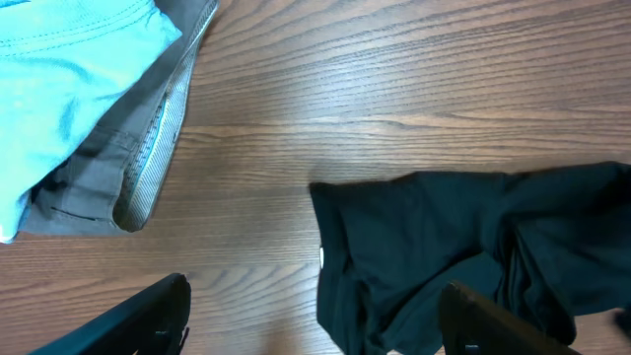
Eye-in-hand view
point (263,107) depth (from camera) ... 0.331 metres
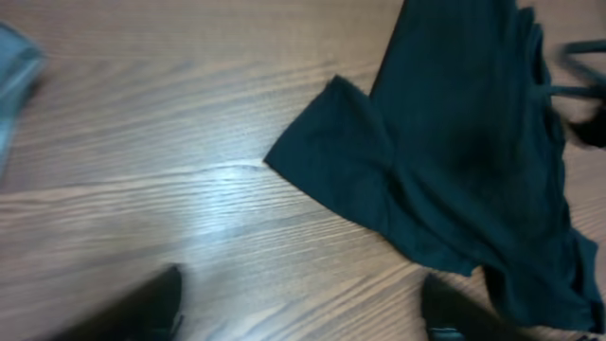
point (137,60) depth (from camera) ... 0.323 metres
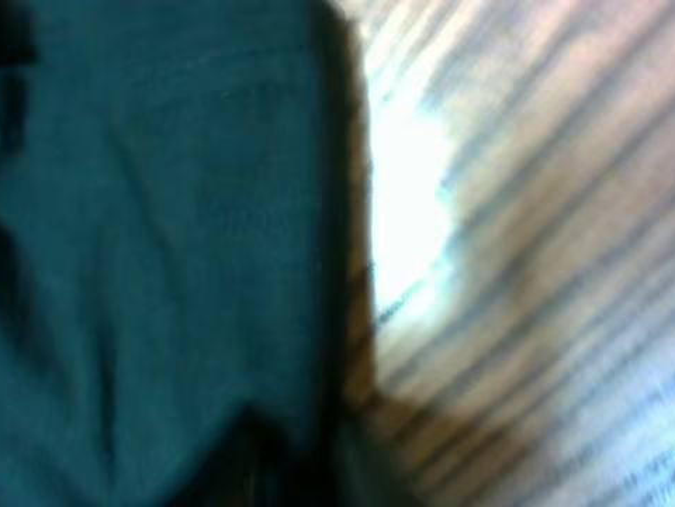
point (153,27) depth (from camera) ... 0.093 metres
